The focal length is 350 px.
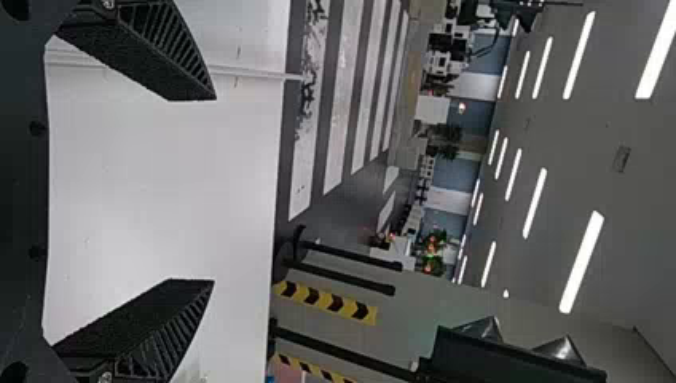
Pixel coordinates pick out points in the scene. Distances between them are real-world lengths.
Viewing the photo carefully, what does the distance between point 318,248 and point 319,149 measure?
843mm

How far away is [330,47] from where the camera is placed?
273.1 cm

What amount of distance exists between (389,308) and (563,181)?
11.950 feet

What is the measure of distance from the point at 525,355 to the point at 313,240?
2.099 metres

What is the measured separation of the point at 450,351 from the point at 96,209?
5.506ft

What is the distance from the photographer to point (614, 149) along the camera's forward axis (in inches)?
138.91

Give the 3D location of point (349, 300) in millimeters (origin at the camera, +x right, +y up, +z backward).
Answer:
(86, -812, -2528)

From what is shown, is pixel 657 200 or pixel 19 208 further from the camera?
pixel 657 200

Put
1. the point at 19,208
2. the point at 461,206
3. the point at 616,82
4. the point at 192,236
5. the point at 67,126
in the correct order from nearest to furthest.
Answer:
the point at 19,208, the point at 67,126, the point at 192,236, the point at 616,82, the point at 461,206

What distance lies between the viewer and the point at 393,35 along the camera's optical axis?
15.784ft

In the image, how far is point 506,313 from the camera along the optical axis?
2.662 metres

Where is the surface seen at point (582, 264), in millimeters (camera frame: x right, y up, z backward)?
(2587, -786, -3626)

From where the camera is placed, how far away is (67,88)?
0.266m

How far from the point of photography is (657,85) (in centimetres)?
299.8

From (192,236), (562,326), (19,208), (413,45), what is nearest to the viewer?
(19,208)

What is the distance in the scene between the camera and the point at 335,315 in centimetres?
254.2

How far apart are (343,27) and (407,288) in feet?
7.386

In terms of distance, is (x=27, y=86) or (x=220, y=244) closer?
(x=27, y=86)

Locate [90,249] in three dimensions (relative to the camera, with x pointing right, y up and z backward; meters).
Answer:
(-0.225, -0.054, -0.311)

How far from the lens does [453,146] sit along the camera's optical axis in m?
12.978

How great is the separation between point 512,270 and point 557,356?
523.6cm

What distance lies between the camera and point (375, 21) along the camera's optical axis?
3.783m

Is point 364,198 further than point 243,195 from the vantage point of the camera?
Yes
